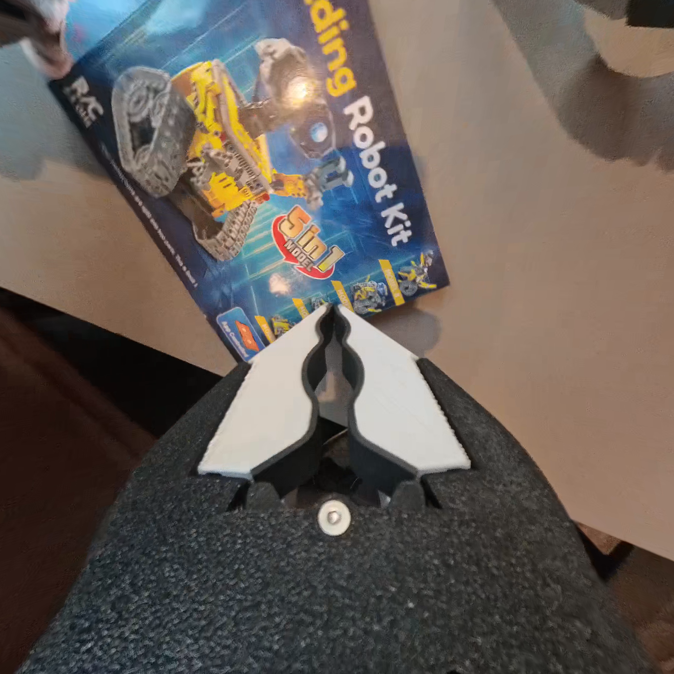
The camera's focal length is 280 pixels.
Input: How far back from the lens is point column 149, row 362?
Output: Close to 26.4cm.
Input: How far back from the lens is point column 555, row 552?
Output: Close to 5.1cm.
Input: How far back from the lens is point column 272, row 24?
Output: Close to 10.3cm.
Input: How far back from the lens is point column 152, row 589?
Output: Close to 4.3cm.
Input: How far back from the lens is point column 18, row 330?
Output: Close to 18.3cm.
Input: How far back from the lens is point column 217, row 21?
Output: Close to 10.4cm.
